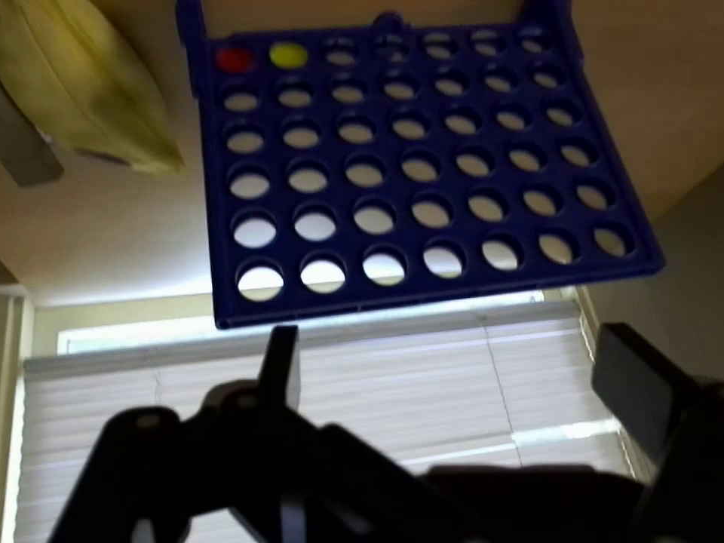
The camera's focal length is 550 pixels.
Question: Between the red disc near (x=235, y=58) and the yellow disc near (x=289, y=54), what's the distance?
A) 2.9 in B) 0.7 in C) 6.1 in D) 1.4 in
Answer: D

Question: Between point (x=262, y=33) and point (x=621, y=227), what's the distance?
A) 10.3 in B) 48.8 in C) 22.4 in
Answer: A

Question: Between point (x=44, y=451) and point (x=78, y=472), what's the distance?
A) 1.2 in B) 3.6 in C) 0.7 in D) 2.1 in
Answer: D

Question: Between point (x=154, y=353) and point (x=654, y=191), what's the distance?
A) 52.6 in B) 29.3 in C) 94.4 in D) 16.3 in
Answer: B

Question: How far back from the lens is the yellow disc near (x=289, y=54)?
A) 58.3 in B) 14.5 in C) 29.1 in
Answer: B

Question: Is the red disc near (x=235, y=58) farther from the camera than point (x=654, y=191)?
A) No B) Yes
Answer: A

